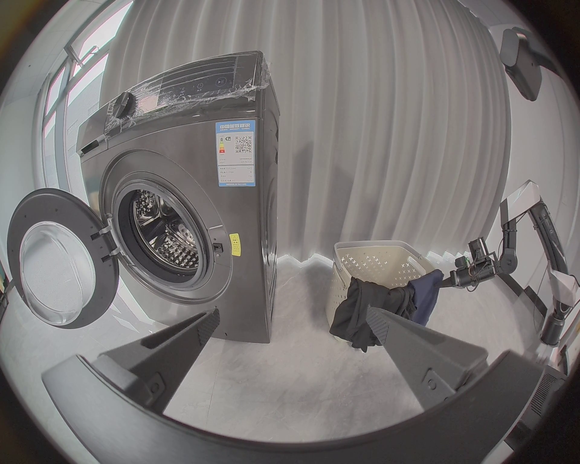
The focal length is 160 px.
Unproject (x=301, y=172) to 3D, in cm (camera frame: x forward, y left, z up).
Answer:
(78.8, -6.4, 30.9)

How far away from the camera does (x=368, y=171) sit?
80.6 centimetres

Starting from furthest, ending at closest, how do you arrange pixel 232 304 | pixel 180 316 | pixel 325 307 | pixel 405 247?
pixel 325 307 → pixel 405 247 → pixel 180 316 → pixel 232 304

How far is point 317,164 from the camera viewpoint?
0.750 meters

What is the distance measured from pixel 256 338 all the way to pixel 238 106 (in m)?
0.674

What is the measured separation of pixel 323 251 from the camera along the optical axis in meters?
1.060

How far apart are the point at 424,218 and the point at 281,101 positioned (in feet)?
3.658

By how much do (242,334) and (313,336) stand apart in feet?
0.974

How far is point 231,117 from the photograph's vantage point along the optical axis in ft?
0.681

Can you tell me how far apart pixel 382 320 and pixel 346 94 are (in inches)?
37.30

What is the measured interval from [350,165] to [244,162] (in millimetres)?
680

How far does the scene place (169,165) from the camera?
24.5 cm

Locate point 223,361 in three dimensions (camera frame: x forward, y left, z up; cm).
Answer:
(46.1, 24.9, -49.2)

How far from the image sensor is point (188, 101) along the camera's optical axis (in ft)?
0.598

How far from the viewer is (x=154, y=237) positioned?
0.527 metres

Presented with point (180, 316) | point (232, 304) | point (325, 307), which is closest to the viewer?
point (232, 304)

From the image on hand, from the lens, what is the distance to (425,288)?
39.6cm

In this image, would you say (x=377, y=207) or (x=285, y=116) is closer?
(x=285, y=116)

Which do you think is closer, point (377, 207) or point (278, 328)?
point (278, 328)

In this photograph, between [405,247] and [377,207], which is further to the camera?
[377,207]

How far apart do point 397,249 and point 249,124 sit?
2.425 feet

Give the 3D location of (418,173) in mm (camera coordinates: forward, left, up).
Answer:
(751, -785, 353)

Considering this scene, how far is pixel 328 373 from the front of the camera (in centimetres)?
44.0
